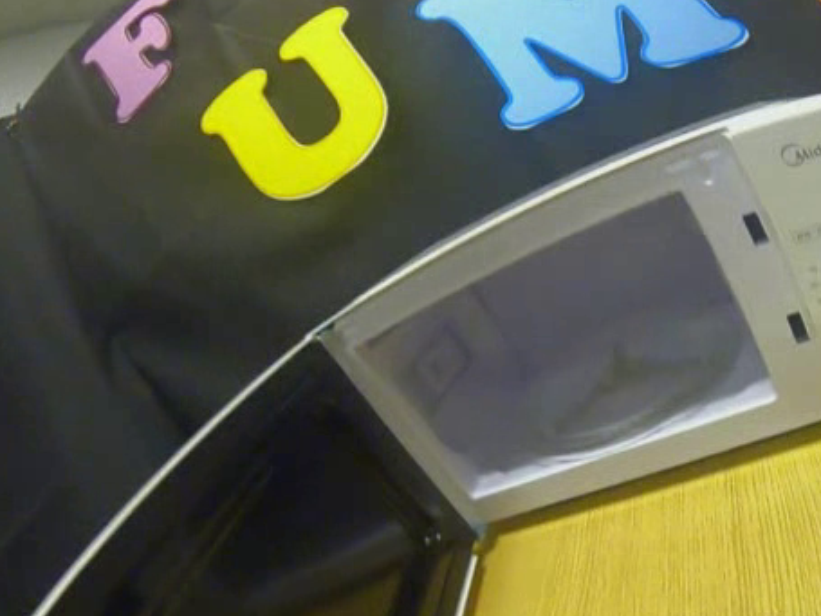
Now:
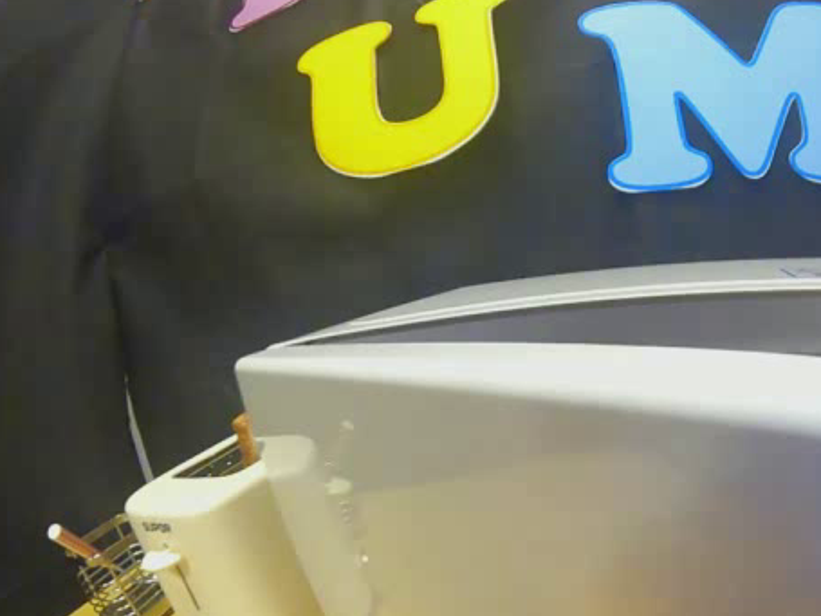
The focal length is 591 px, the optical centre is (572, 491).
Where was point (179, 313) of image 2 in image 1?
[207, 363]
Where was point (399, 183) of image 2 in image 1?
[342, 189]
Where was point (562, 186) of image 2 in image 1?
[471, 144]
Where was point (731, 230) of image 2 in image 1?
[624, 126]
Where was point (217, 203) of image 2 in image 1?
[197, 261]
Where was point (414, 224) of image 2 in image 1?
[371, 216]
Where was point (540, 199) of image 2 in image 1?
[459, 159]
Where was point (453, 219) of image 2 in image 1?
[400, 200]
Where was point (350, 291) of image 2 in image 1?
[346, 286]
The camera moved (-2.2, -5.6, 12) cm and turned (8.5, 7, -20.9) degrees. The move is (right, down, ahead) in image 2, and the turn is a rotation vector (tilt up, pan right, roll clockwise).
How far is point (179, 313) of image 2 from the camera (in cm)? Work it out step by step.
Same point in image 1: (207, 363)
Lens distortion: too large to triangulate
Estimated depth ~ 70.2 cm
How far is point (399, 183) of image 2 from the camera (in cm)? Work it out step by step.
Same point in image 1: (342, 189)
Lens distortion: too large to triangulate
Estimated depth ~ 61.0 cm
